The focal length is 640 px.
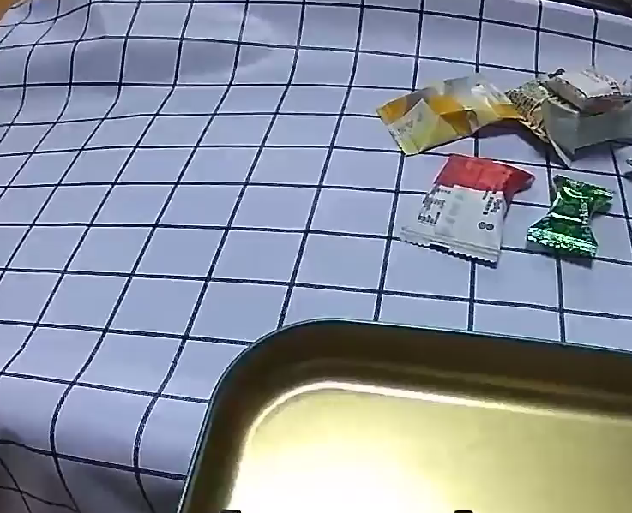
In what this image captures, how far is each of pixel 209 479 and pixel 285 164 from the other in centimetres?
19.9

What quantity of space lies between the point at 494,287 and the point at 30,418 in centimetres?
20.8

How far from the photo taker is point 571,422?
0.701 ft

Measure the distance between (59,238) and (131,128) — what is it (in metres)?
0.099

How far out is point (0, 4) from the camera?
160.6 cm

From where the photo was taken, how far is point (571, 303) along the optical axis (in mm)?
268

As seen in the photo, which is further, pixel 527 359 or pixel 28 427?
pixel 28 427

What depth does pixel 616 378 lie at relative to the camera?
0.206 meters

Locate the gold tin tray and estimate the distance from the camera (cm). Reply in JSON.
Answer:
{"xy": [600, 384], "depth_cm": 20.9}

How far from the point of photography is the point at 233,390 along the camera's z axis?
20.6 centimetres

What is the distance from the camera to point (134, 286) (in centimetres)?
29.9

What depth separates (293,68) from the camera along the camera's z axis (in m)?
0.422

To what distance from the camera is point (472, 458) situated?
0.207 metres

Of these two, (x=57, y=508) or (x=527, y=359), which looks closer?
(x=527, y=359)

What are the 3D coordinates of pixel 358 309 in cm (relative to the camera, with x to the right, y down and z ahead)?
(1.8, 2.3, 27.6)

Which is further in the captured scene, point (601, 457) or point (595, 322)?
point (595, 322)

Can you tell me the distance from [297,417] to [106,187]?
20.2 cm

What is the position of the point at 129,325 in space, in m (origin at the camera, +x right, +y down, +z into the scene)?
(-0.085, 0.030, 0.283)
